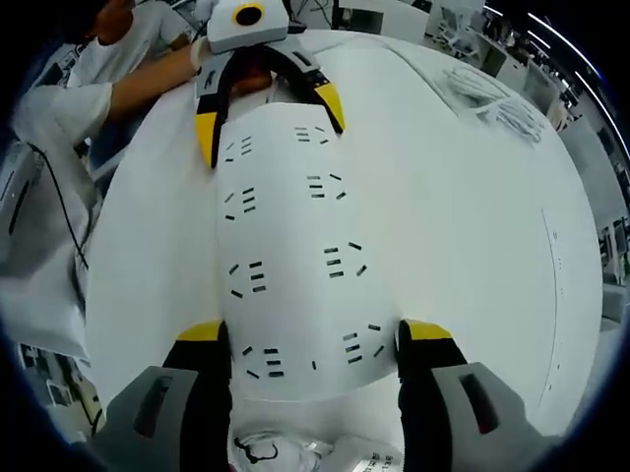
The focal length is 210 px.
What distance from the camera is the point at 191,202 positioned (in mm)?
154

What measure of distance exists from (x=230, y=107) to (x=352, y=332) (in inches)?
9.64

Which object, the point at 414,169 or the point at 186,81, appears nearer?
the point at 414,169

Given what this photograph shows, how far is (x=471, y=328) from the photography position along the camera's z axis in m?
0.119

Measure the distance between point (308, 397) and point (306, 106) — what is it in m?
0.202

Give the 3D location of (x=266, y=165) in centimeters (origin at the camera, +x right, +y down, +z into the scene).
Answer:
(-3.1, -4.5, 12.7)

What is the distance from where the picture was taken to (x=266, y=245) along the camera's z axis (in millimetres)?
112

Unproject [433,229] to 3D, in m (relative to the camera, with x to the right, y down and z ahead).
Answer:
(0.094, -0.004, 0.146)

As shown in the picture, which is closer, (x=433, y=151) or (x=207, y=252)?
(x=207, y=252)

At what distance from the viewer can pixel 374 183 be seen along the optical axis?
158 millimetres

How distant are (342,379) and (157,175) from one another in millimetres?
237

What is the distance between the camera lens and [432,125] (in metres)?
0.185

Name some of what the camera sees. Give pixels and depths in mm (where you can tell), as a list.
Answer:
- power strip [290,256]: 107 mm
- clear packet [295,454]

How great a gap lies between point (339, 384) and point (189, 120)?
0.954 ft

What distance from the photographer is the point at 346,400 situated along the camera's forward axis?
0.108 meters

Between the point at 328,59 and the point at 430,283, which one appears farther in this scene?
the point at 328,59

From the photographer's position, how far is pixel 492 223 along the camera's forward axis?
5.80 inches

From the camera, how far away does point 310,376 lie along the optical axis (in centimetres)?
8.6
